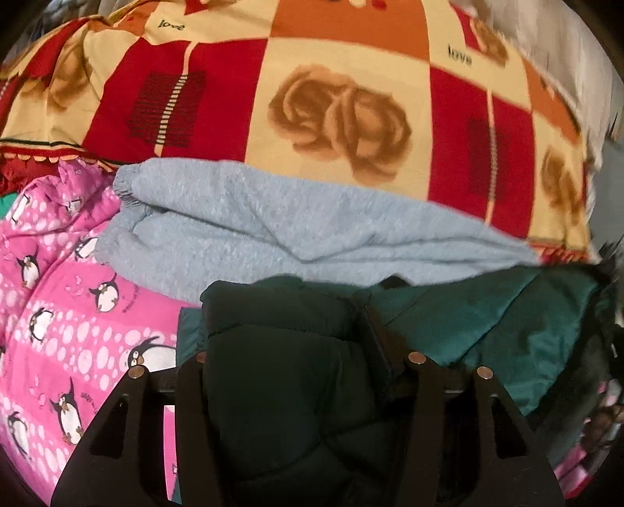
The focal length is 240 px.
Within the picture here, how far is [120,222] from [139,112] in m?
0.161

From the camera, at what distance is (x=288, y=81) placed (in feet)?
0.867

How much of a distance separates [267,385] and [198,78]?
0.379 meters

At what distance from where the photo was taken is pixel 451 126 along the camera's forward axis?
284 mm

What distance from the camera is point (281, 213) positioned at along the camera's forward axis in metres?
0.257

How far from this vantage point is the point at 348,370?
82mm

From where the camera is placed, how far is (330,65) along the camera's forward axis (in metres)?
0.258

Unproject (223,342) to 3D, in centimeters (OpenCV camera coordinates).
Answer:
(-3.0, 3.0, 7.7)

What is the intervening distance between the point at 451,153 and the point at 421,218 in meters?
0.128

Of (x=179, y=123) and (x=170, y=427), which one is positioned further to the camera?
(x=179, y=123)

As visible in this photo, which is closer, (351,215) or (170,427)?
(170,427)

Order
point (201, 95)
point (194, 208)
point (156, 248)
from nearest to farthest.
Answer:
point (156, 248), point (194, 208), point (201, 95)

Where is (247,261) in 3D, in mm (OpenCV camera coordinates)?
(-61, 4, 229)

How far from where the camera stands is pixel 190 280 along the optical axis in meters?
0.195

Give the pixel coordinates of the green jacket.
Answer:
(488, 324)

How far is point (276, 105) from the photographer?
0.895 ft

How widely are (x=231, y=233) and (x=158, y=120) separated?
205 mm

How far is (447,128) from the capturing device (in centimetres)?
28.5
